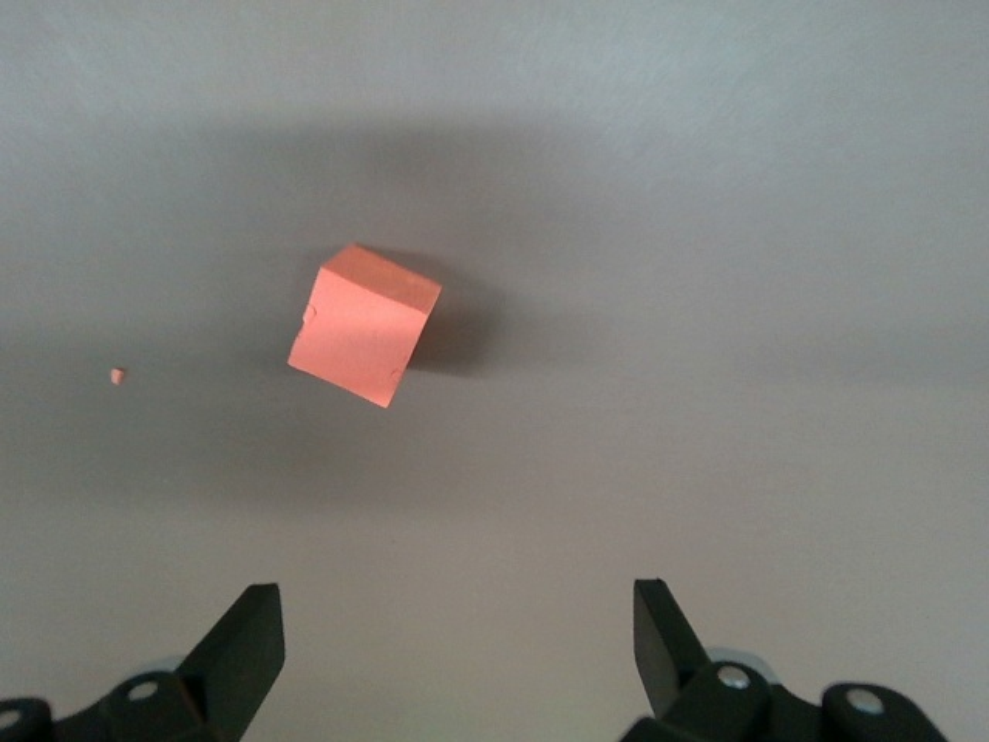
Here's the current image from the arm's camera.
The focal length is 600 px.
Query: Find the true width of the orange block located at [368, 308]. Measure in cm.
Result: 6 centimeters
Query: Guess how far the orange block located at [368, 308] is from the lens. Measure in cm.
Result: 31 centimeters
